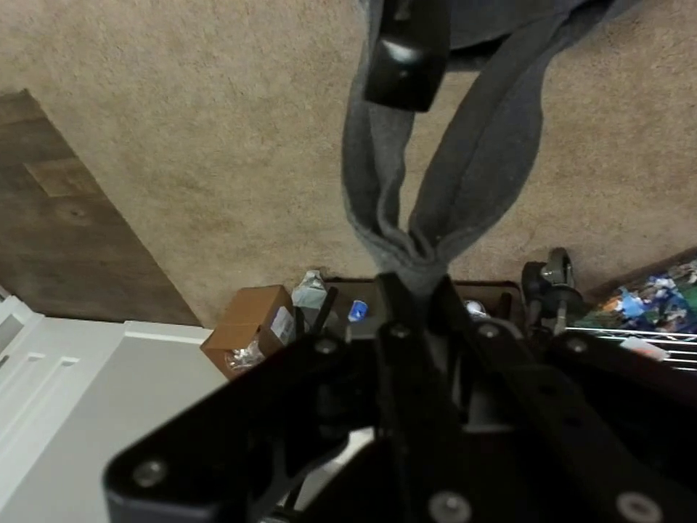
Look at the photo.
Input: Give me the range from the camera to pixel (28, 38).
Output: 1.45m
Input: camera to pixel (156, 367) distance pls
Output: 2.31m
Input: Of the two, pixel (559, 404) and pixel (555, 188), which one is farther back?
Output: pixel (555, 188)
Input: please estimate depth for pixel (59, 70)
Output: 1.50m
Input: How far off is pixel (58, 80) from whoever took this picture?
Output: 1.53m
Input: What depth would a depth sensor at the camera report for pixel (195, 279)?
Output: 2.06m
